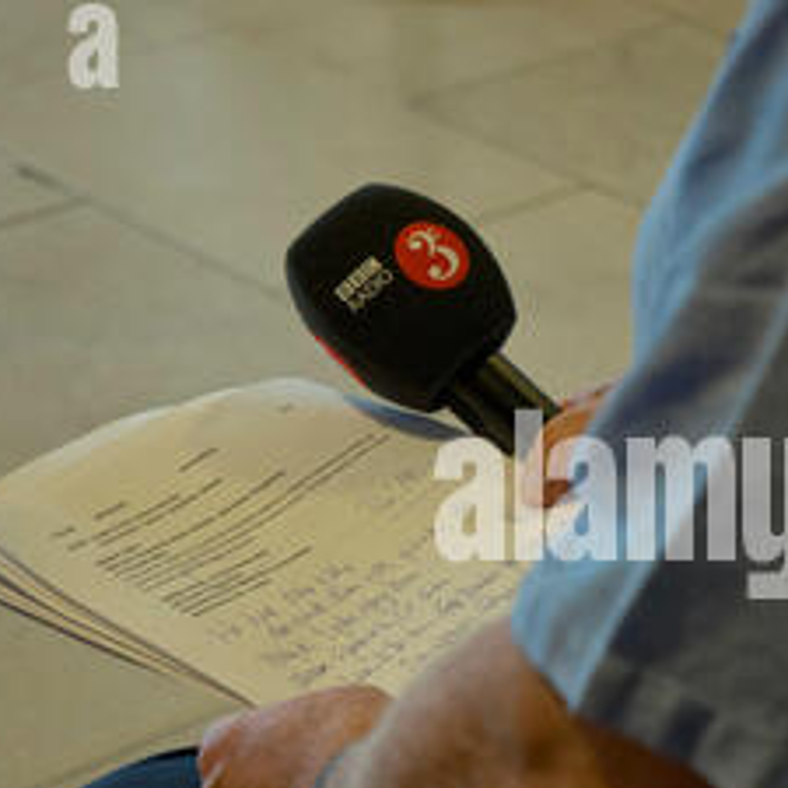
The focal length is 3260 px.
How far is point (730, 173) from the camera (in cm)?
117.8
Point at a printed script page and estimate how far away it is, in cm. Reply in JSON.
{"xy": [253, 544], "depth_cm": 158.1}
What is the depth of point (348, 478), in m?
1.657
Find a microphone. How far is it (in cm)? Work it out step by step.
Position in the image: (415, 309)
Edges: (323, 215), (548, 418)
Size in the image = √((548 - 323)² + (418 - 215)²) = 303 px
Actual size ≈ 15.4 cm
Depth = focal length · actual size / size in the image = 3260 · 15.4 / 303 = 165.7 cm
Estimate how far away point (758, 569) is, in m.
1.140
